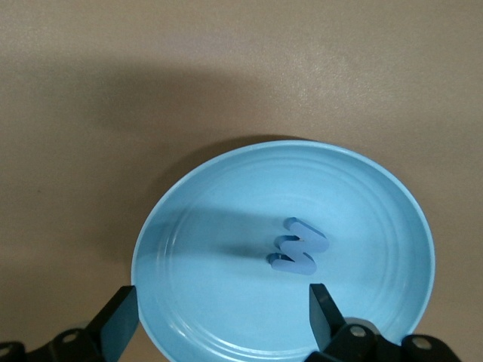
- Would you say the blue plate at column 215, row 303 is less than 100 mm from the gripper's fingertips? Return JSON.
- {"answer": true}
